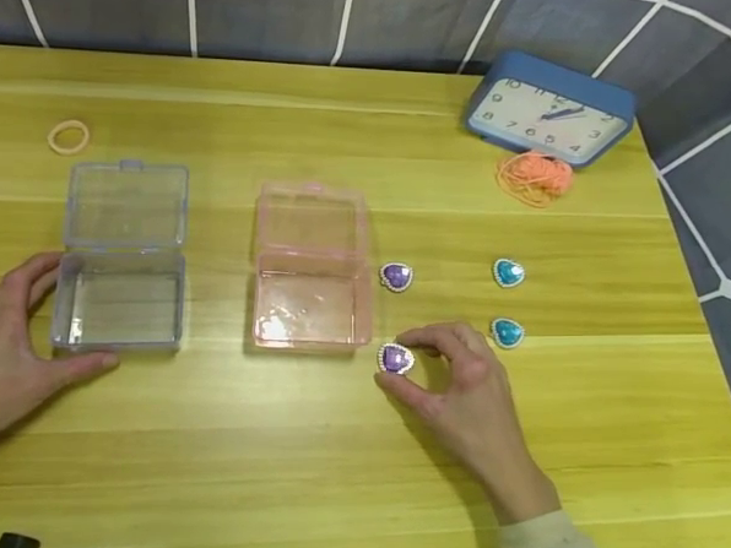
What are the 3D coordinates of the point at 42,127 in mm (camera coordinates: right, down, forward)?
(-310, -154, 522)

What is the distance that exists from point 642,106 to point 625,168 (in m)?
0.088

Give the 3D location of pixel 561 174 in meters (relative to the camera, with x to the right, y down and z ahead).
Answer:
(0.202, -0.117, 0.628)

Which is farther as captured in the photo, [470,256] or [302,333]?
[470,256]

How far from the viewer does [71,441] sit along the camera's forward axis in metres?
0.451

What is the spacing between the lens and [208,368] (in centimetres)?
49.8

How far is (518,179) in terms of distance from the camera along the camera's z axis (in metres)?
0.629

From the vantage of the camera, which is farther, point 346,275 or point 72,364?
point 346,275

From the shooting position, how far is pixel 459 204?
2.014ft

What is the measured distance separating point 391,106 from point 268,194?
0.191 meters

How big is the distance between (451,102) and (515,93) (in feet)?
0.281

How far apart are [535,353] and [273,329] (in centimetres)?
24.1

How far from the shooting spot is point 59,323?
0.477 metres

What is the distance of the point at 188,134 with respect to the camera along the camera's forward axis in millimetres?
559

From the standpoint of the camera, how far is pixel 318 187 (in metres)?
0.564

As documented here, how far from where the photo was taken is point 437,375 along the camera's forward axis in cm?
54.8

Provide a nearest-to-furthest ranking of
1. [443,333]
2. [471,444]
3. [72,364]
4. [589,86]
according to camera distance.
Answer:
[72,364]
[471,444]
[443,333]
[589,86]

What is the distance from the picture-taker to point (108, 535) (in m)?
0.438

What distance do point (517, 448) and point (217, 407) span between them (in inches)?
9.26

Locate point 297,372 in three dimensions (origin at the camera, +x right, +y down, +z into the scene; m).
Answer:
(-0.059, 0.093, 0.517)

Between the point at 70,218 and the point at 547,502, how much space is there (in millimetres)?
443

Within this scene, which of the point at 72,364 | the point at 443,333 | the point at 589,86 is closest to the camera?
the point at 72,364

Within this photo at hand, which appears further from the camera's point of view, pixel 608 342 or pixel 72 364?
pixel 608 342
